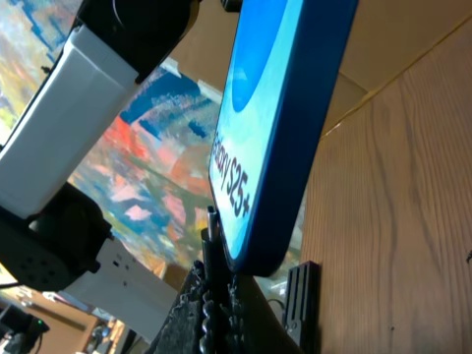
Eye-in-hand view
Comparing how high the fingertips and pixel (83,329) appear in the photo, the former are higher.
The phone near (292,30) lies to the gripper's right.
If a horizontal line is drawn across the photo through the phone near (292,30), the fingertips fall below it.
